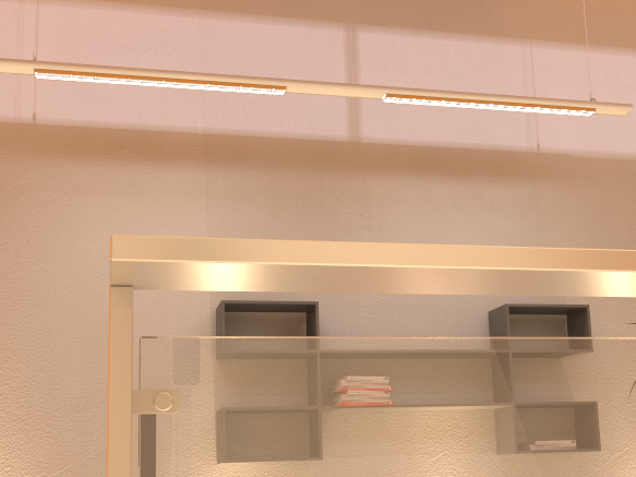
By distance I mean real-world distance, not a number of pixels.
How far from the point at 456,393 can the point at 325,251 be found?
33 centimetres

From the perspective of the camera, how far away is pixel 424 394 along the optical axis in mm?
1328

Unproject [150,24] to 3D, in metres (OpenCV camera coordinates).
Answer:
(-0.90, -1.15, 5.32)

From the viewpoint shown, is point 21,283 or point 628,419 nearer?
point 628,419

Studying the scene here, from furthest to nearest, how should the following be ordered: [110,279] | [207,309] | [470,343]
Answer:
[207,309], [470,343], [110,279]

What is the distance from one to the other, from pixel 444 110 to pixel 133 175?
5.89ft

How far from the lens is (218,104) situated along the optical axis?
5.30m

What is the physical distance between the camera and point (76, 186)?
198 inches

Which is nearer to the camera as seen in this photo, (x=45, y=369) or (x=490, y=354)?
(x=490, y=354)

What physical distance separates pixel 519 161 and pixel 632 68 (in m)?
1.02

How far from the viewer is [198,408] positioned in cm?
126

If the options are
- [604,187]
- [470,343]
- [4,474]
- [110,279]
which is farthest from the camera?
[604,187]

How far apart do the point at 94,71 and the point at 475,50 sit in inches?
91.2

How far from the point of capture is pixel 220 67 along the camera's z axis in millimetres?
5352

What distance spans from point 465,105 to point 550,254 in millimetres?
3829

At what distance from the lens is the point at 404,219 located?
5.36 meters

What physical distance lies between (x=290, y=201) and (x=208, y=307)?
28.8 inches

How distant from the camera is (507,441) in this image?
1337mm

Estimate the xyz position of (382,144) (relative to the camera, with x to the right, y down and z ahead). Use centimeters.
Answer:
(36, -52, 545)

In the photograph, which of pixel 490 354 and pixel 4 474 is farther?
pixel 4 474

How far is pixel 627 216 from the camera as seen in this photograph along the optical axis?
18.6ft

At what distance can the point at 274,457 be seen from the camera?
4.15ft

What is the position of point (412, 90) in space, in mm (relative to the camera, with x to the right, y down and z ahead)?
(471, -732, 4813)
